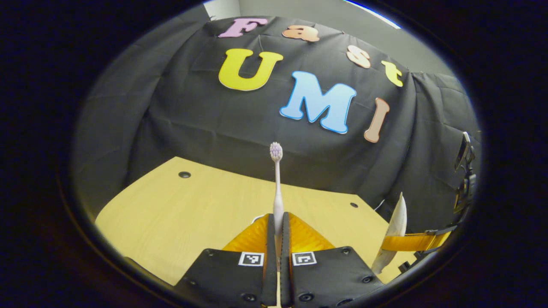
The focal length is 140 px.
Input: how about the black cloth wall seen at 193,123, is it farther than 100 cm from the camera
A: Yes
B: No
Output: B: No
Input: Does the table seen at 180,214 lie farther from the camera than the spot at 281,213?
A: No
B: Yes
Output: B: Yes
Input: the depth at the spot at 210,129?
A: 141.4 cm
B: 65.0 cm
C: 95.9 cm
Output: B: 65.0 cm
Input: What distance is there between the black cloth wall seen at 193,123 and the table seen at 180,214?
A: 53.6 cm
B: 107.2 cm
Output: A: 53.6 cm
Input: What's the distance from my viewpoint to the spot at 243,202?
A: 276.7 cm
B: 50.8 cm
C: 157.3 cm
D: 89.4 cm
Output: B: 50.8 cm
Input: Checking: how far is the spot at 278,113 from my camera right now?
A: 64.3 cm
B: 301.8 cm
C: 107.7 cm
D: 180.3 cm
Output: A: 64.3 cm
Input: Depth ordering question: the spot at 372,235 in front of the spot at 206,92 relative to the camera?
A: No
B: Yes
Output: B: Yes
